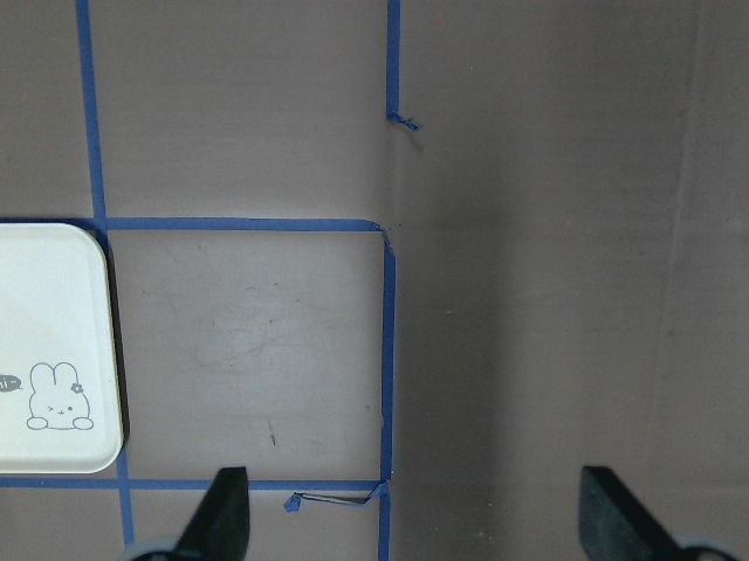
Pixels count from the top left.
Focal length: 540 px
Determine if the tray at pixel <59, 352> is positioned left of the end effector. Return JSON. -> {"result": true}
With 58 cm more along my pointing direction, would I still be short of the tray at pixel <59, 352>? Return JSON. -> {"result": false}
